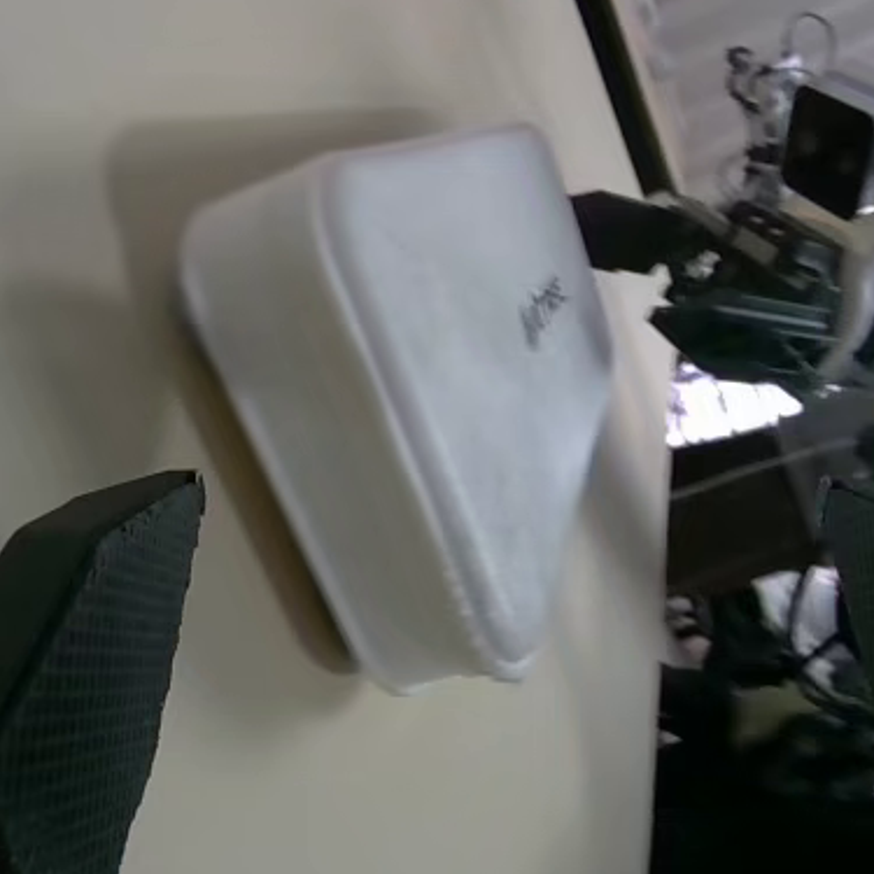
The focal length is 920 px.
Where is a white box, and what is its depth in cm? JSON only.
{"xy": [392, 306], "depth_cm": 12.8}
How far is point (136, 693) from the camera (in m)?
0.08
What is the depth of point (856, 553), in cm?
9.6
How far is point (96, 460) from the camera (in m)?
0.12
